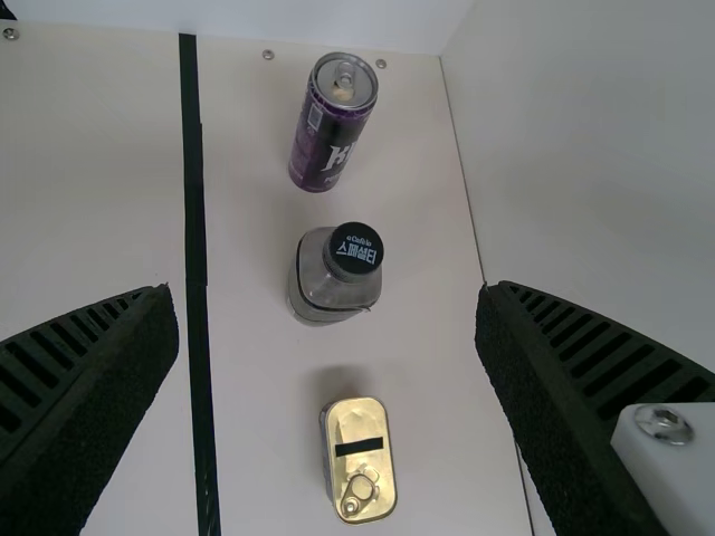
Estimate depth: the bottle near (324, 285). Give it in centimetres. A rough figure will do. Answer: 32
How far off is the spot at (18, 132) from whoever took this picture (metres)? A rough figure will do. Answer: 0.42
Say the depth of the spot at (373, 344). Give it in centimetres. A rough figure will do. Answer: 45
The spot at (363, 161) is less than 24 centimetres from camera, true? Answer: Nope
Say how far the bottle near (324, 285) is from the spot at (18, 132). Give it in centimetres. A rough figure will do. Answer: 35
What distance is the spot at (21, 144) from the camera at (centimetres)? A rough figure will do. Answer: 41
